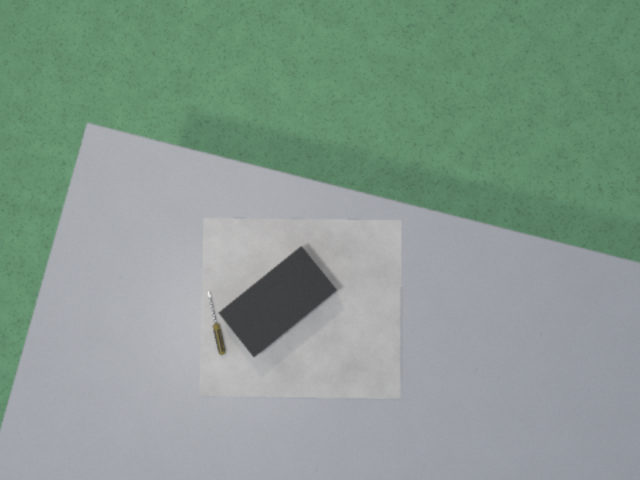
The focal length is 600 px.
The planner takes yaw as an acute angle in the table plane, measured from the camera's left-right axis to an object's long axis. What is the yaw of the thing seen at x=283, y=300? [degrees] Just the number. 39
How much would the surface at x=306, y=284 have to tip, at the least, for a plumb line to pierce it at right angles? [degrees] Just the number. 0
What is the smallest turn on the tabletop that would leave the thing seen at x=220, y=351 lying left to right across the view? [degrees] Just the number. 77
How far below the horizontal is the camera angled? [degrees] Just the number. 86
